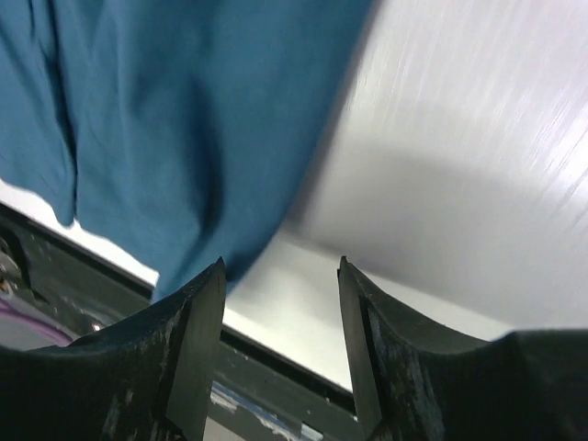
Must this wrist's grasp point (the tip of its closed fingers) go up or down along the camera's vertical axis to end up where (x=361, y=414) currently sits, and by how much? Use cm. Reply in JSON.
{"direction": "down", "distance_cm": 3.6}

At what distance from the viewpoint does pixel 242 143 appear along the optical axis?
140 millimetres

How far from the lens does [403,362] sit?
0.06 metres

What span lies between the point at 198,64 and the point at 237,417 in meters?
0.28

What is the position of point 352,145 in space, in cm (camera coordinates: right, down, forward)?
(2.0, -2.7, 12.7)

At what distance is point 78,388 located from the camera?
0.05 metres

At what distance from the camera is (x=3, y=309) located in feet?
1.38

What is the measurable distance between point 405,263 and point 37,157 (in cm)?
21.8

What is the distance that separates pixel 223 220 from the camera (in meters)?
0.16

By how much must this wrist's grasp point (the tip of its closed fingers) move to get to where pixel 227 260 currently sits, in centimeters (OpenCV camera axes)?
(-2.7, -0.1, 2.5)

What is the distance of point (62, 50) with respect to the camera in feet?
0.53

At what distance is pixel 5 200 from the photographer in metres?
0.28

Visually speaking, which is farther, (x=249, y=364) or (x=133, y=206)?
(x=249, y=364)

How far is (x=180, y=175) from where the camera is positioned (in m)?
0.15

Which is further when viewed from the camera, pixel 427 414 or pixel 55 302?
pixel 55 302

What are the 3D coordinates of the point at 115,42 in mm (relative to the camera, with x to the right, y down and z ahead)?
(-73, -72, 143)

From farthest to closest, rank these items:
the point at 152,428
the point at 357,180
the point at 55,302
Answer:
the point at 55,302
the point at 357,180
the point at 152,428

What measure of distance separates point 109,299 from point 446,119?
283 millimetres

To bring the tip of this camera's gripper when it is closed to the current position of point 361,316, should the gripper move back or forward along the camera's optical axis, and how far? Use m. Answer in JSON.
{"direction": "back", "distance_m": 0.049}

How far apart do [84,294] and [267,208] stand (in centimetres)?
24.0

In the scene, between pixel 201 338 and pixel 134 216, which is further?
pixel 134 216

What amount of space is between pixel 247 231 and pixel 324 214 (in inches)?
1.42

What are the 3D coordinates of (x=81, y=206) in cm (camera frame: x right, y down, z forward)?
(-12.3, -0.9, 20.4)

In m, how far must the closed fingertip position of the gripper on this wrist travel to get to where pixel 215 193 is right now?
0.04

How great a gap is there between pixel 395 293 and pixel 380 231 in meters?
0.03

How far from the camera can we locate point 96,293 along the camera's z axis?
0.966ft

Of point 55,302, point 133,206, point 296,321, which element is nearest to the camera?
point 133,206
